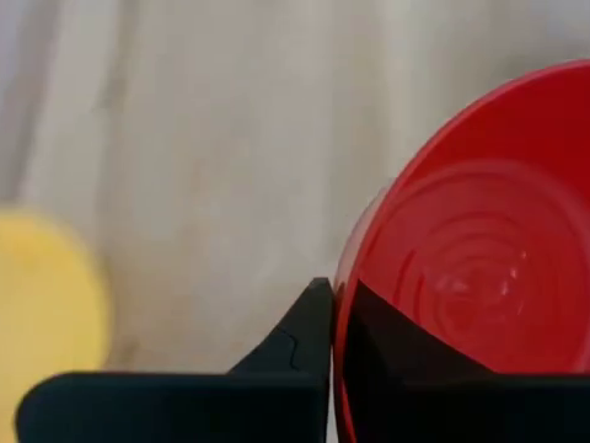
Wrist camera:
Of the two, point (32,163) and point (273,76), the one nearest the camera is point (32,163).
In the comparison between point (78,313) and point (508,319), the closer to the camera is point (508,319).
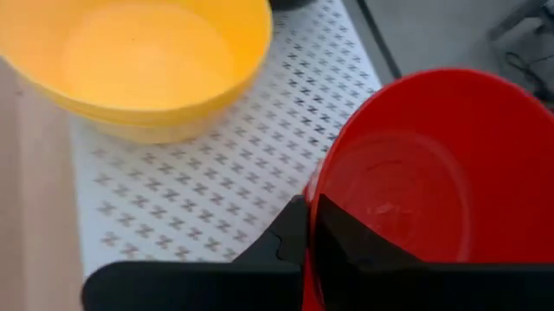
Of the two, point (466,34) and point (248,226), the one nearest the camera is point (248,226).
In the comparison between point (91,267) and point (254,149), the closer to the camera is point (91,267).
